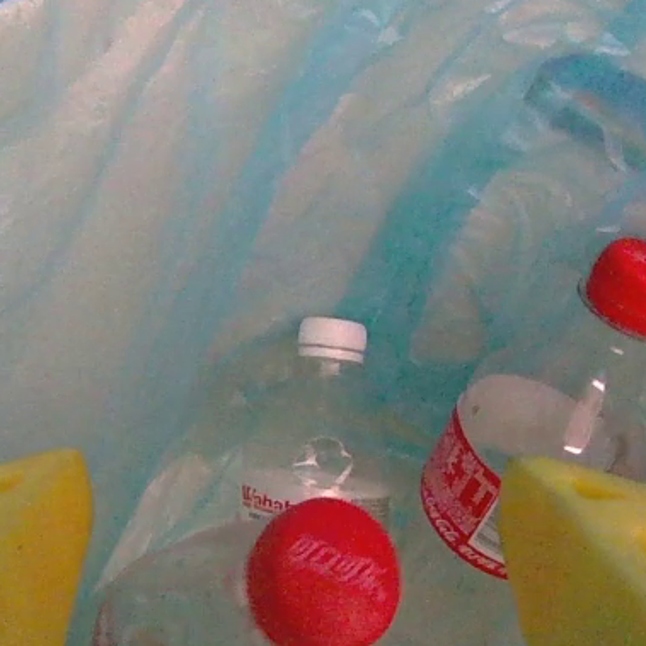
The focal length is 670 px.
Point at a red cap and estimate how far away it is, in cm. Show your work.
Location: (323, 571)
Edge pixels: (246, 576), (399, 576)
Apparent size = 399 - 246 = 153 px
Real size: about 3.1 cm
Distance = focal length * real size / apparent size = 670 * 3.1 / 153 = 13.6 cm
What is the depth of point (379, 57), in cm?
19.0
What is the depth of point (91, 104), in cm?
15.3
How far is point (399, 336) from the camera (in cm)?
30.0
